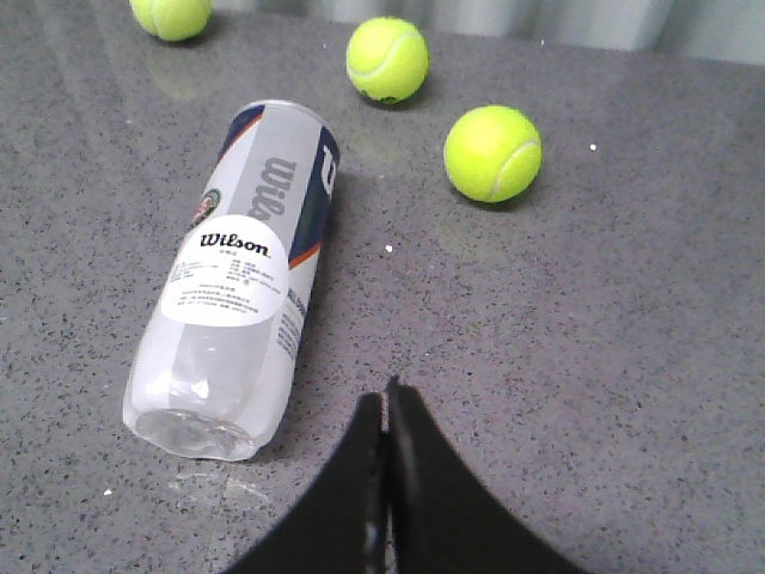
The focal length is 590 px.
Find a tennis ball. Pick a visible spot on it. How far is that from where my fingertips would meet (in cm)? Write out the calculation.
Where the fingertips would meet: at (393, 434), depth ≈ 11.7 cm
Tennis ball: at (386, 54), depth ≈ 45.8 cm
Ahead = object depth - fingertip depth = 45.8 - 11.7 = 34.1 cm
Right of the fingertips ≈ 0.3 cm
Down from the fingertips ≈ -20.1 cm
Total distance = sqrt(ahead^2 + right^2 + down^2) = sqrt(34.1^2 + 0.3^2 + (-20.1)^2) = 39.6 cm
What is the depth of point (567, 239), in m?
0.414
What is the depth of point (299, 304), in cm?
30.7
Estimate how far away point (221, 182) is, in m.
0.331
